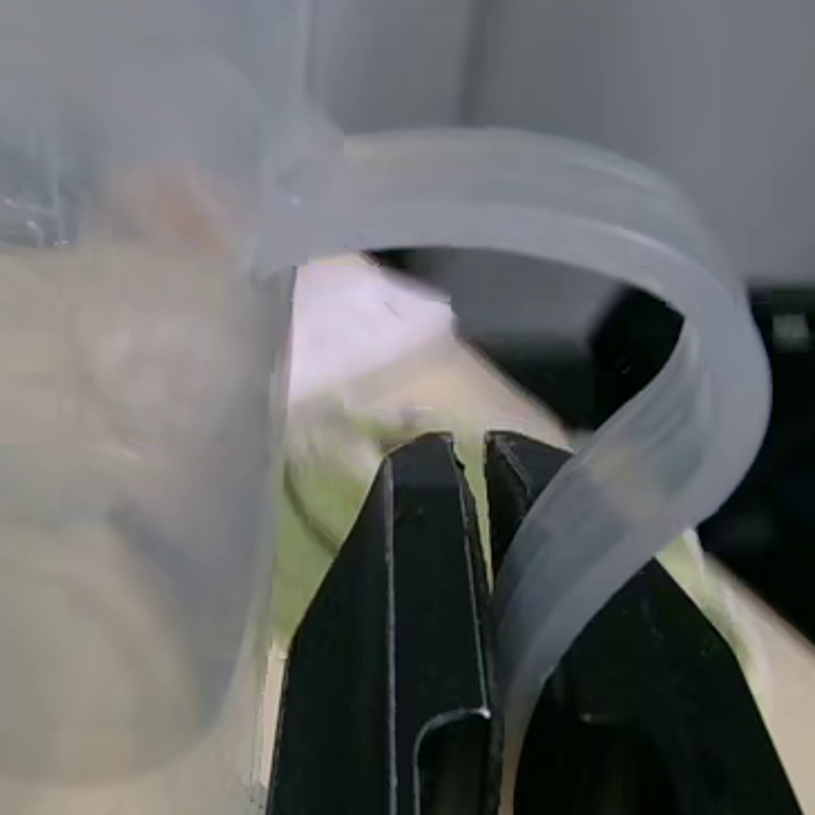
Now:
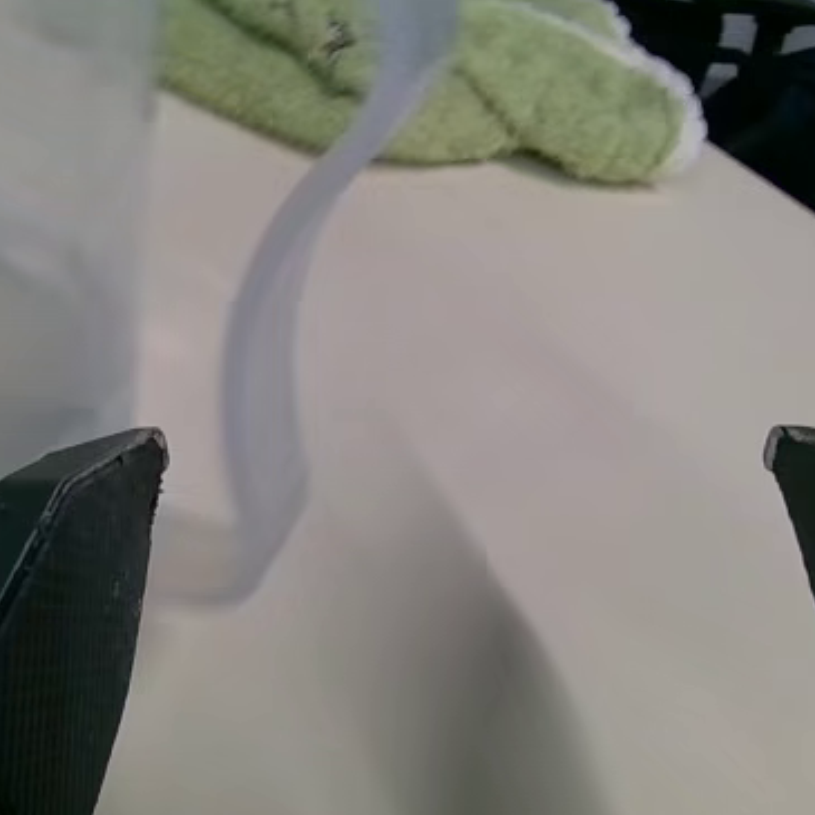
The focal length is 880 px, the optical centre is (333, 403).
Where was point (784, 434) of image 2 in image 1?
on the gripper
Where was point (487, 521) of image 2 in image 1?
out of view
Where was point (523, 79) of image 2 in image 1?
hidden
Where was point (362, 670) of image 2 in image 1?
out of view
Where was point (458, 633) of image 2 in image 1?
out of view
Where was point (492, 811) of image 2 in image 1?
out of view
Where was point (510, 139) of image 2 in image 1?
hidden
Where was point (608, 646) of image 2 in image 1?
out of view
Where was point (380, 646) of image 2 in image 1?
out of view
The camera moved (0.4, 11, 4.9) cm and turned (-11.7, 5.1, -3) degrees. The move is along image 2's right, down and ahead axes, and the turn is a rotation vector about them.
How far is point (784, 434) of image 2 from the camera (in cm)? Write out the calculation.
Match in image 1: it moves with the camera, so can't triangulate
Depth ≈ 10.0 cm
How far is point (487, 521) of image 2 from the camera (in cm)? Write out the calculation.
Match in image 1: out of view, so can't triangulate
Depth ≈ 14.9 cm
